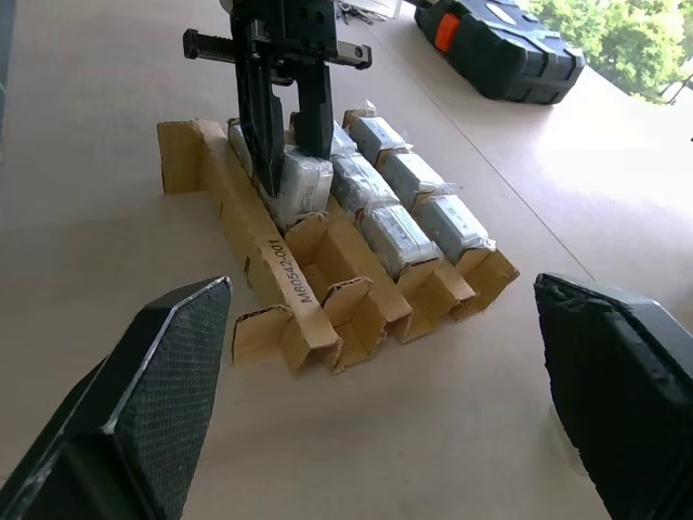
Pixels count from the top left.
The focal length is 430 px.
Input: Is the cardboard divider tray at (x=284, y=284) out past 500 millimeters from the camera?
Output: No.
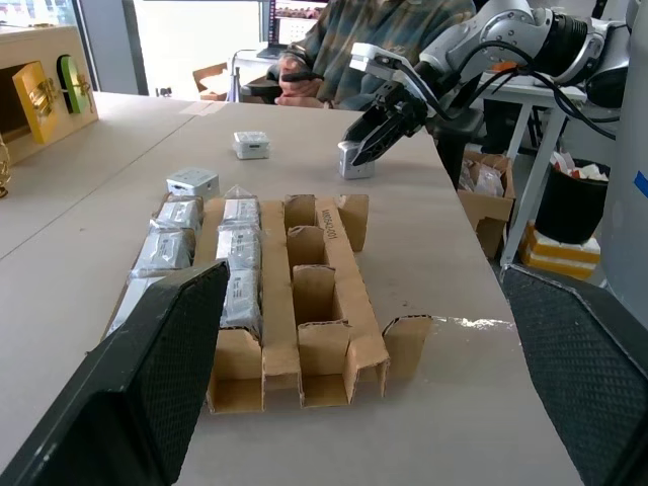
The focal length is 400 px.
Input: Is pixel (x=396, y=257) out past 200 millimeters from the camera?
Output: Yes.
